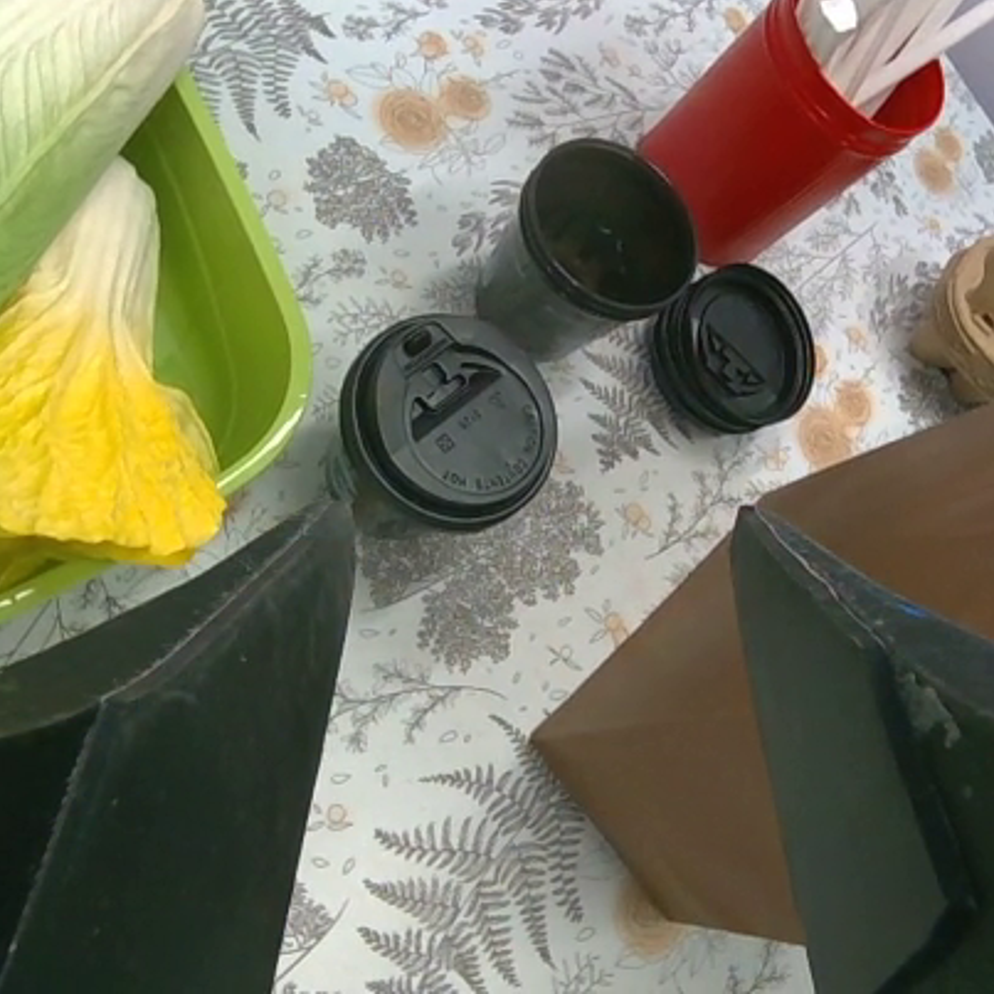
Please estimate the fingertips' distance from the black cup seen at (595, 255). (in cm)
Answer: 38.2 centimetres.
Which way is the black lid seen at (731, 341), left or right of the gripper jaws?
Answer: Right.
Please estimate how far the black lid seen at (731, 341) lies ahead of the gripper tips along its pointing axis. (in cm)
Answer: 30.0 centimetres.
